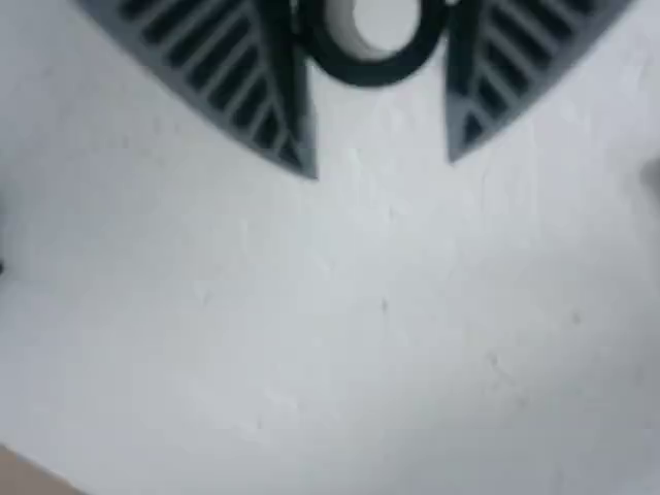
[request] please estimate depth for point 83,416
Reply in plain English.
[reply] In camera coordinates, point 83,416 has a depth of 217 mm.
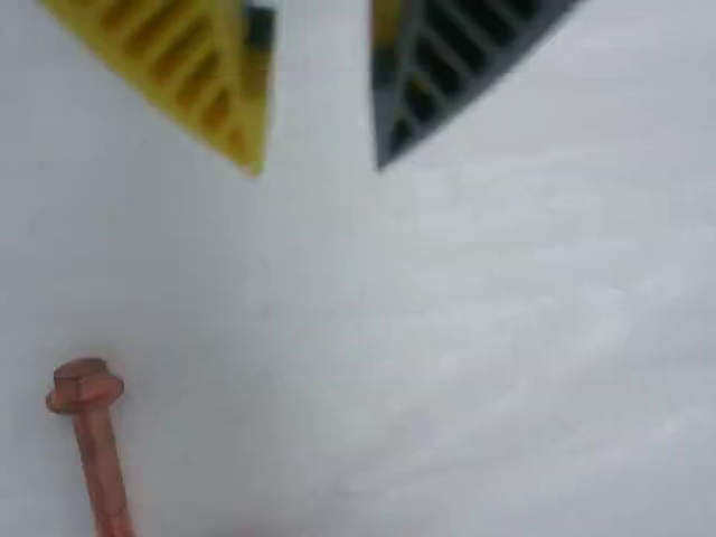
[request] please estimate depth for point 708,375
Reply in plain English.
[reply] In camera coordinates, point 708,375 has a depth of 241 mm.
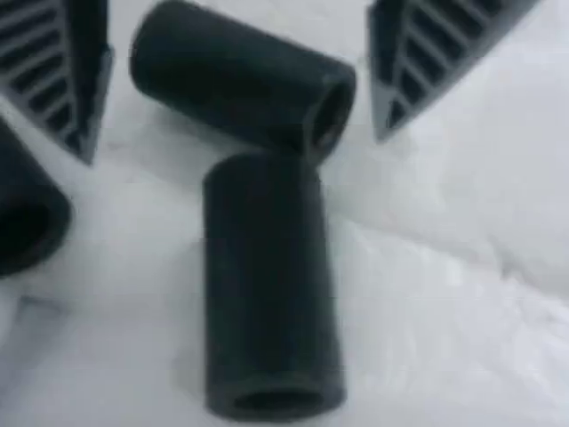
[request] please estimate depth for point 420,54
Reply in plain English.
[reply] In camera coordinates, point 420,54 has a depth of 79 mm.
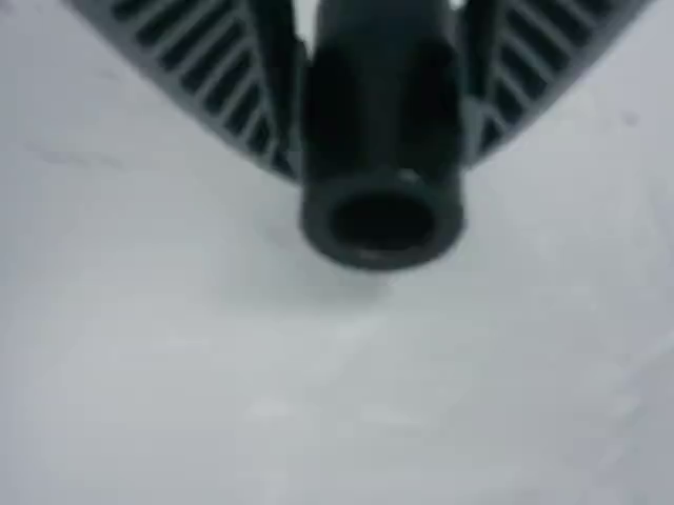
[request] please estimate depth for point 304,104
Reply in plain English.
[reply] In camera coordinates, point 304,104 has a depth of 95 mm.
